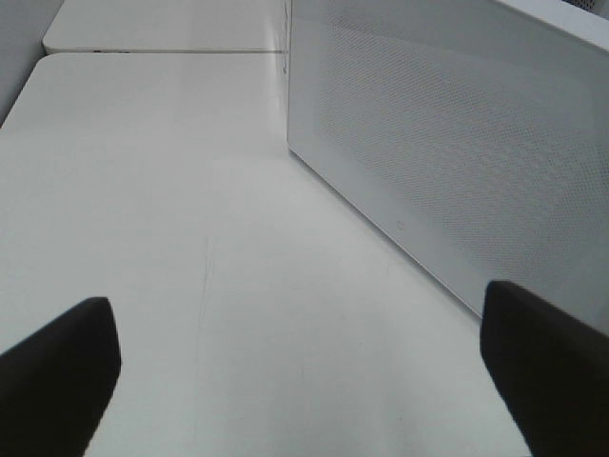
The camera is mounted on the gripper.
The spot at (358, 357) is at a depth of 38.1 cm.
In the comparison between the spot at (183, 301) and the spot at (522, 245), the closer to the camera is the spot at (522, 245).
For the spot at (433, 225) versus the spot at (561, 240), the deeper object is the spot at (433, 225).
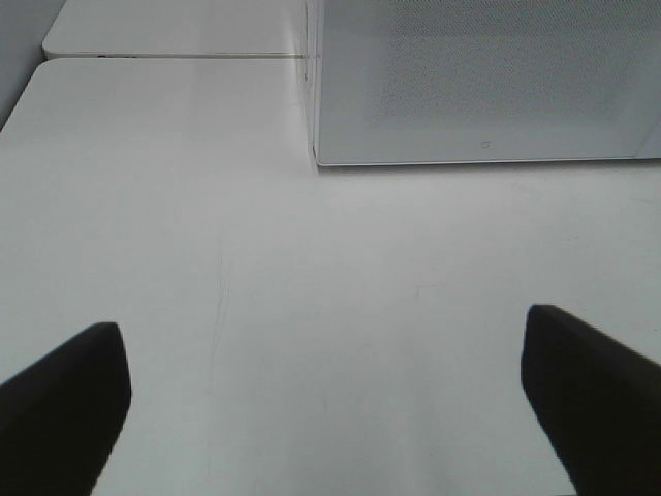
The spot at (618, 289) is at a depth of 45.6 cm.
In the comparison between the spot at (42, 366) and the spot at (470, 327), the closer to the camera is the spot at (42, 366).
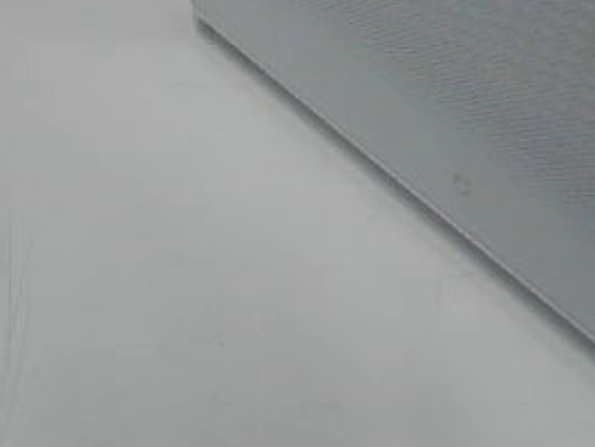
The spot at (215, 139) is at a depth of 50.0 cm.
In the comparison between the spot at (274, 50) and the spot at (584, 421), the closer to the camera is the spot at (584, 421).
